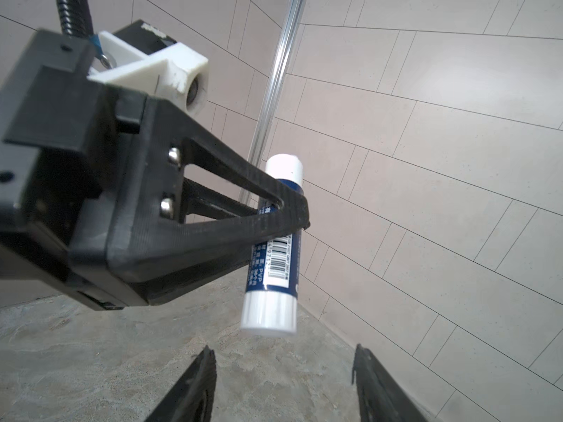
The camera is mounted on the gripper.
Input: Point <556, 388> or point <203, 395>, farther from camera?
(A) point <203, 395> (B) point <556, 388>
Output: B
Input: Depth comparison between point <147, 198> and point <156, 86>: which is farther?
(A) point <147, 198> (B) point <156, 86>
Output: B
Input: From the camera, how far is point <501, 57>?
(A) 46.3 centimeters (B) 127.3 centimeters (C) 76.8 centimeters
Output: A
